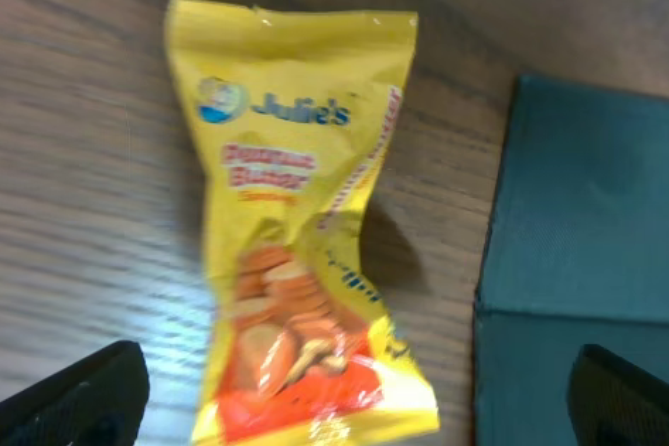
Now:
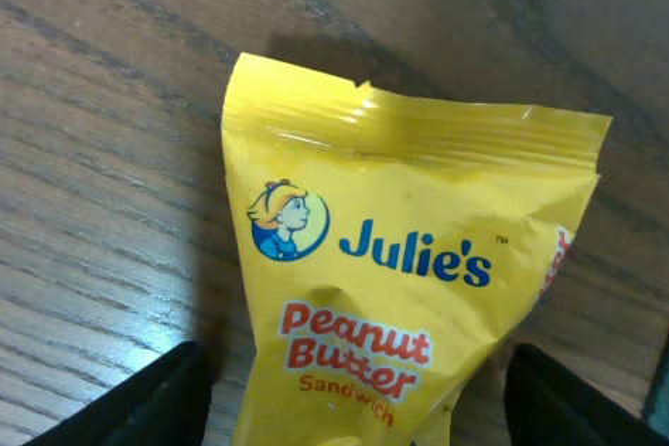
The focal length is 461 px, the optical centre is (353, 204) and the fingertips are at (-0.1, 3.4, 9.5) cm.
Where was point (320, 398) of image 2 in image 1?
[253, 204]
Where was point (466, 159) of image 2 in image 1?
[328, 50]
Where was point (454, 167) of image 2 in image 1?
[322, 56]
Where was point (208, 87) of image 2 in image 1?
[151, 27]
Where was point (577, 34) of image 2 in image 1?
out of view
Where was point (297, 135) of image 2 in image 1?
[218, 48]
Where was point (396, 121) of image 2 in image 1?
[281, 31]
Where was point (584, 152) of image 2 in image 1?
[403, 38]
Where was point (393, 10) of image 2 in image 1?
out of view
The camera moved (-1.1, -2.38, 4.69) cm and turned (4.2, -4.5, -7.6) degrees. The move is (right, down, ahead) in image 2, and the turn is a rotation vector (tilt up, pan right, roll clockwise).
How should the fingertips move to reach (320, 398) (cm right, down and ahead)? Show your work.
In image 1: (253, 204)
Lens distortion: small
With the camera's turn undone = (253, 204) rotated by (-4.2, 4.5, 7.6) degrees = (289, 227)
Disparity in y = 227 − 398 = -171 px
Pixels from centre = 227 − 204 = 23 px
Depth = (focal length × move down − pixels from centre × move ahead) ÷ disparity = (461 × (-2.38) − 23 × 4.69) ÷ (-171) = (-1097.18 − 107.87) ÷ (-171) = -1205.05 ÷ (-171) = 7.0 cm
Right of the camera = (x − centre x) × depth ÷ focal length = (320 − 353) × 7.0 ÷ 461 = -0.5 cm
Down from the camera = (y − centre y) × depth ÷ focal length = (398 − 204) × 7.0 ÷ 461 = 2.9 cm
Offset = (right, down, depth) − fingertips = (-0.5, 2.9, 7.0) − (-0.1, 3.4, 9.5) = (-0.4, -0.5, -2.5) cm
Between the fingers? maybe
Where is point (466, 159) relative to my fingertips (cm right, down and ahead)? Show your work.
In image 1: (328, 50)
Lens distortion: small
With the camera's turn undone = (328, 50) rotated by (-4.2, 4.5, 7.6) degrees = (382, 87)
Disparity in x = 382 − 466 = -84 px
Pixels from centre = 382 − 353 = 29 px
Depth = (focal length × move right − pixels from centre × move ahead) ÷ disparity = (461 × (-1.1) − 29 × 4.69) ÷ (-84) = (-507.1 − 136.01) ÷ (-84) = -643.11 ÷ (-84) = 7.7 cm
Right of the camera = (x − centre x) × depth ÷ focal length = (466 − 353) × 7.7 ÷ 461 = 1.9 cm
Down from the camera = (y − centre y) × depth ÷ focal length = (159 − 204) × 7.7 ÷ 461 = -0.8 cm
Offset = (right, down, depth) − fingertips = (1.9, -0.8, 7.7) − (-0.1, 3.4, 9.5) = (2.0, -4.2, -1.8) cm
Between the fingers? no
